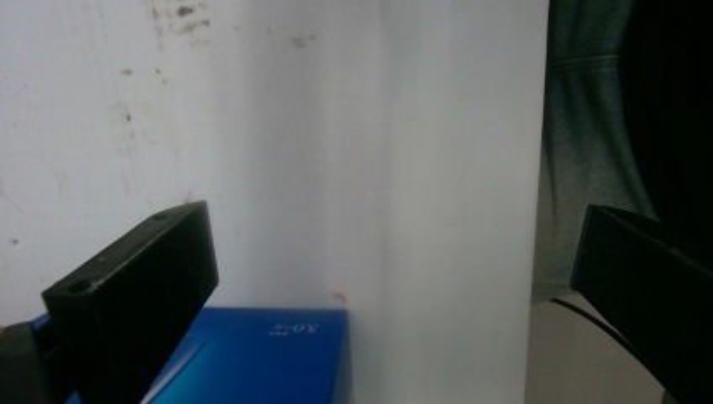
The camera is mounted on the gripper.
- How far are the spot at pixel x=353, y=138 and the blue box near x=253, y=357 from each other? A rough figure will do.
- 6 in
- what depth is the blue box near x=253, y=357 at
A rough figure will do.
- 9 in
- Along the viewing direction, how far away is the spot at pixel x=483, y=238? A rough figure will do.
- 11 in
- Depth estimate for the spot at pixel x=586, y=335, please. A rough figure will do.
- 39 in
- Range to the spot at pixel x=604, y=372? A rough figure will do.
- 40 in
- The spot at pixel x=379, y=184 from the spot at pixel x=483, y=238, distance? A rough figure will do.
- 3 in
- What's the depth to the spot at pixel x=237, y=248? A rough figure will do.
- 11 in
